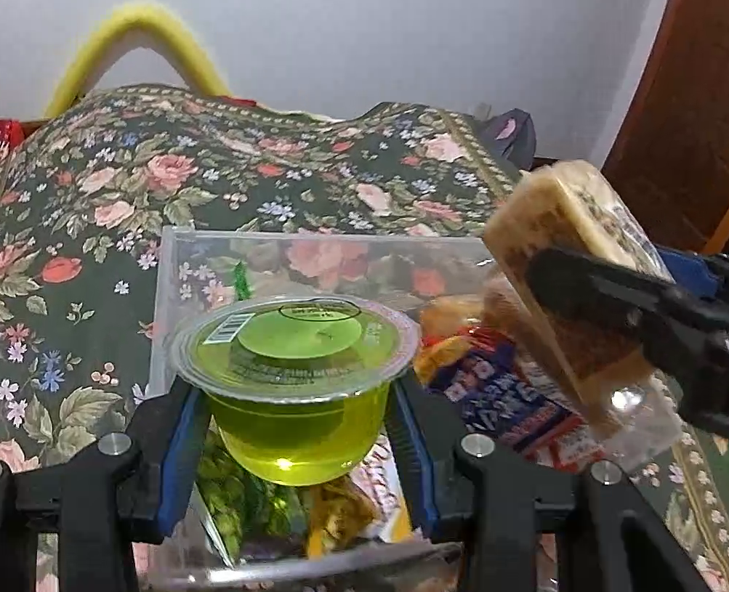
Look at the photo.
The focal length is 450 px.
> Work out how far point column 120, row 512 is from the camera's viewpoint. No need to be exact.
0.06 m
> Is point column 348, row 34 or point column 208, row 3 the nearer one?
Point column 208, row 3
> Which of these two is further from the camera: point column 474, row 202, point column 201, row 40?
Point column 201, row 40
> What is the distance between point column 208, row 3 and point column 120, row 95, measured point to point? No need to be exact.
0.75 m
> Need to know if point column 120, row 95 is further from the camera than point column 102, row 341. Write 1 for yes and 0 for no.
1
